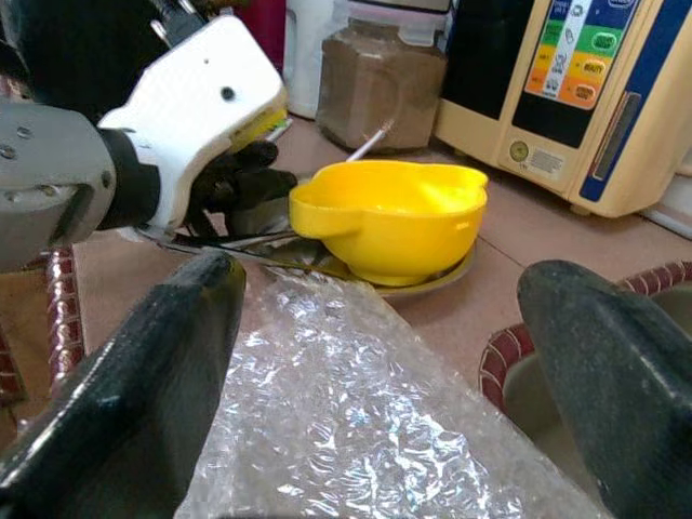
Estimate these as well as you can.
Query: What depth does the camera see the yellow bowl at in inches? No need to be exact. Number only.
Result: 9
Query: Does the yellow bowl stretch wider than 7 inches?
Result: nope
